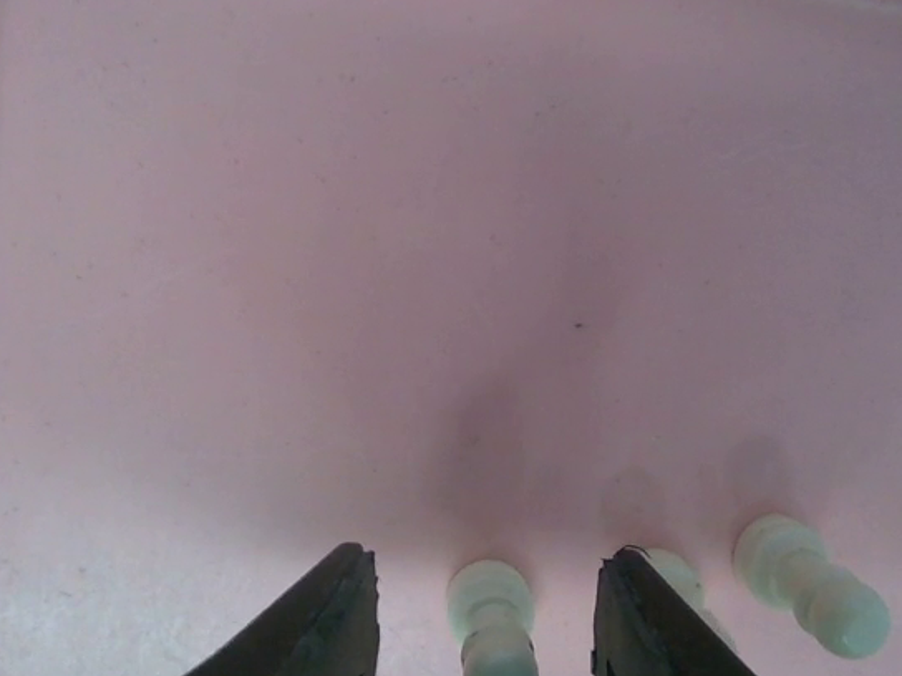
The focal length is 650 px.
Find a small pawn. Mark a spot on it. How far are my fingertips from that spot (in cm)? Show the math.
Where the fingertips would meet: pixel (493, 585), depth ≈ 9.5 cm
Small pawn: pixel (781, 562), depth ≈ 11.2 cm
Ahead = object depth - fingertip depth = 11.2 - 9.5 = 1.7 cm
Right of the fingertips ≈ 5.0 cm
Down from the fingertips ≈ 0.2 cm
Straight-line distance = √(ahead² + right² + down²) = √(1.7² + 5.0² + 0.2²) = 5.3 cm
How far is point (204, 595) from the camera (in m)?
0.11
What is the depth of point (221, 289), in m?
0.11
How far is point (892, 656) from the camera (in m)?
0.13
